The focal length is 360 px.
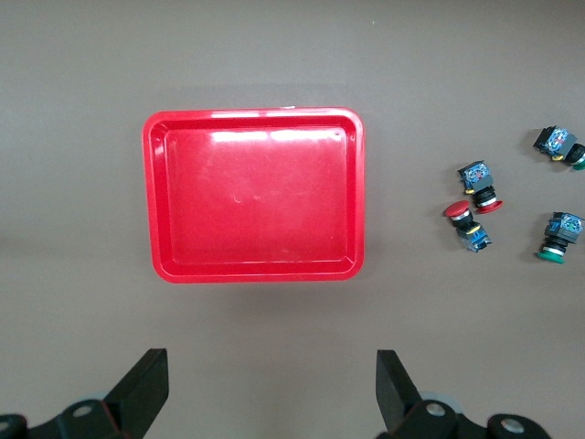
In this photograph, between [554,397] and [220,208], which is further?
[554,397]

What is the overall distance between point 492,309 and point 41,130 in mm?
790

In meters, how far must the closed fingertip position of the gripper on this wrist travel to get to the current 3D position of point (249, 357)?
0.48

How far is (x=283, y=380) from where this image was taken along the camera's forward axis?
61.5 centimetres

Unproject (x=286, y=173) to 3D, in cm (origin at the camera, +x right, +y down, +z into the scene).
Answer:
(-1.4, -7.9, 55.9)

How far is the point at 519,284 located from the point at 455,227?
0.505 feet

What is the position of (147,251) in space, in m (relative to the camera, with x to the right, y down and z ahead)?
(-0.243, 0.047, 0.581)

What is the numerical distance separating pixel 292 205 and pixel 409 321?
0.28 m

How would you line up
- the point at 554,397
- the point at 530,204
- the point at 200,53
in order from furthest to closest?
the point at 554,397 > the point at 530,204 > the point at 200,53

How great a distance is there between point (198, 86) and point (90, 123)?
0.591ft

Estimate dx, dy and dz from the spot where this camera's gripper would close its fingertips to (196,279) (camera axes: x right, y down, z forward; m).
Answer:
(-0.146, 0.026, 0.393)

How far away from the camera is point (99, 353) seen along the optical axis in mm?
608

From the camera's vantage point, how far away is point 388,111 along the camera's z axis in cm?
54.7

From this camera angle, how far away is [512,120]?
55.1 centimetres

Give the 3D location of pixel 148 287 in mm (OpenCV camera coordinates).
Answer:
(-245, 107, 590)

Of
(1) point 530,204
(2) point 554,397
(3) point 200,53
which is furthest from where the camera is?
(2) point 554,397

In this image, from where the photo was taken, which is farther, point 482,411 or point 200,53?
point 482,411

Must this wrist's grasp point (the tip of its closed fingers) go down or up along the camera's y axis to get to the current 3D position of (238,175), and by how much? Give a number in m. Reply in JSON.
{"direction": "up", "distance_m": 0.138}

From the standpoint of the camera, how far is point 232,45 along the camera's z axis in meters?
0.53

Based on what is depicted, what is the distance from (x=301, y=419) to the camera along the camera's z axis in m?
0.63

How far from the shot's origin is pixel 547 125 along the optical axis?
0.55 metres

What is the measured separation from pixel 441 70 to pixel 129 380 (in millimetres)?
579

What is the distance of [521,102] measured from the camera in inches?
21.51

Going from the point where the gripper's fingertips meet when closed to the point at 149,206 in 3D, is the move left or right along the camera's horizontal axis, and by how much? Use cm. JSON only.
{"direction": "left", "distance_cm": 21.2}

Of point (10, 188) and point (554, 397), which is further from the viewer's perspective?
point (554, 397)

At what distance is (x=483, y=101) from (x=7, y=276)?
82.3 centimetres

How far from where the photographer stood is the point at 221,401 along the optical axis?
2.039 ft
